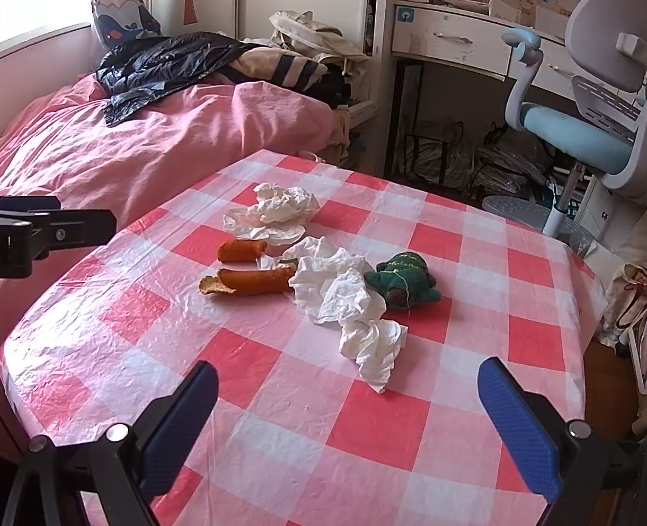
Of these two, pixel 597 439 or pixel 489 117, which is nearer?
pixel 597 439

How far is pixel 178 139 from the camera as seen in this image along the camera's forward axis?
0.445 meters

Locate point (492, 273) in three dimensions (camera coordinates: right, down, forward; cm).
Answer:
(17.0, 1.0, 30.0)

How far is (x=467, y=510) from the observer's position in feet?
0.443

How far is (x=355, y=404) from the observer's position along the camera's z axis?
0.654ft

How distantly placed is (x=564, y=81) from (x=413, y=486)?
3.800 feet

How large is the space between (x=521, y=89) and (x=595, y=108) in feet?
0.575

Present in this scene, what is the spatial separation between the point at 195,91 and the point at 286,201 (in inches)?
18.01

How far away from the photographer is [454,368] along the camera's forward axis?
0.717ft

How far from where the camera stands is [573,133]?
1.530 ft

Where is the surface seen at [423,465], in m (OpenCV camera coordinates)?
(0.058, 0.122, 0.162)

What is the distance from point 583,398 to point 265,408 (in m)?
0.246

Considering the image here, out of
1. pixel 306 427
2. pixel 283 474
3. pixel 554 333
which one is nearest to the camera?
pixel 283 474

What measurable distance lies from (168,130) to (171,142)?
0.223 feet

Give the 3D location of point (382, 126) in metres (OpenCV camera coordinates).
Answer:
(0.222, -0.528, 1.173)

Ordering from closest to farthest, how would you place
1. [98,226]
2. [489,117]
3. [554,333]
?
[98,226]
[554,333]
[489,117]

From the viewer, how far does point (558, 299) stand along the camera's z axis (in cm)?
26.6

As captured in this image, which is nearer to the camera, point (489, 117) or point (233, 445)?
point (233, 445)

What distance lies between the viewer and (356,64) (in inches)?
35.62

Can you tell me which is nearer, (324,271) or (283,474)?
(283,474)

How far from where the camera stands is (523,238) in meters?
0.345

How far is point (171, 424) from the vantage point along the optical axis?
75 mm

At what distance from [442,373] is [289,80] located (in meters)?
0.734
